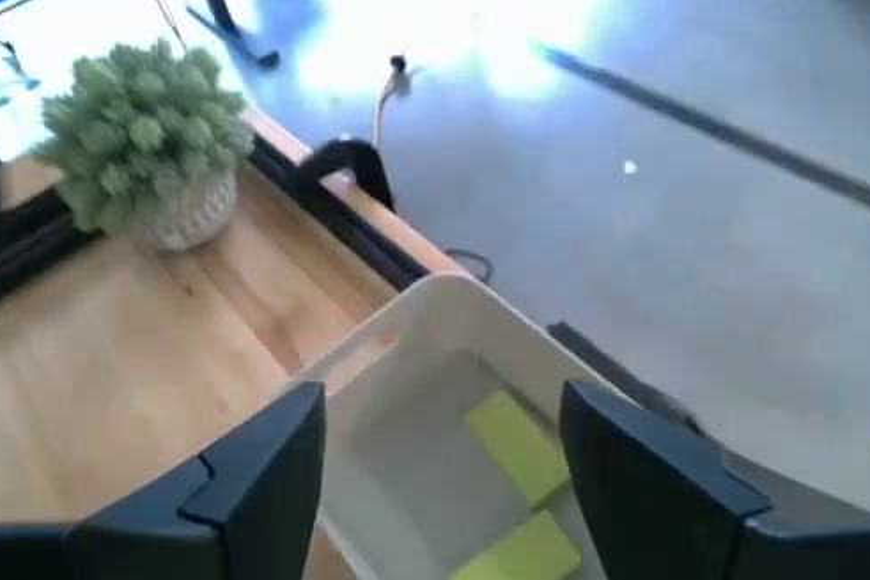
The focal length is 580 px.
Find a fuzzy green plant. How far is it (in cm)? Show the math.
Position in the image: (146, 126)
Opposite edges: (56, 171), (221, 79)
Size in pixels = √((221 − 56)² + (171 − 79)²) = 189 px
Real size ≈ 13.1 cm
Distance from the camera = focal length × real size ÷ size in pixels = 580 × 13.1 ÷ 189 = 40.2 cm
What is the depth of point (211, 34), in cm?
244.7
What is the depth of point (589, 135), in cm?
177.1
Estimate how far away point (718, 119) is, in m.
1.73
